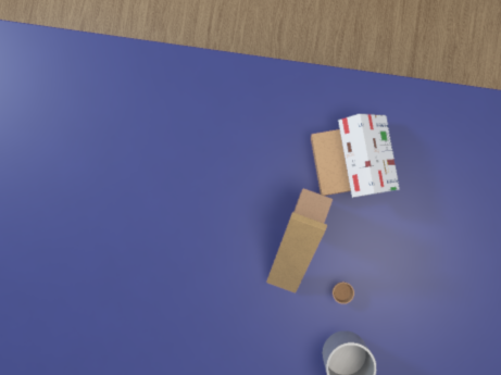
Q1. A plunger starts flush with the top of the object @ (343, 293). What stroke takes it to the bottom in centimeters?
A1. ~2.0 centimeters

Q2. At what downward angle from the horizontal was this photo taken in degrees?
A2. ~85 degrees

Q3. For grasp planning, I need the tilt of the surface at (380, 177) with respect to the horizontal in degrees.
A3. ~49 degrees

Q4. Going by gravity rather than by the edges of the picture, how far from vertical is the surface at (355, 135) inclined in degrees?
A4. ~49 degrees

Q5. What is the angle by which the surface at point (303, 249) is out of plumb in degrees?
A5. ~36 degrees

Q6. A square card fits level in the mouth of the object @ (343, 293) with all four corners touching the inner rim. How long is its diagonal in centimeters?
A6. ~3.3 centimeters

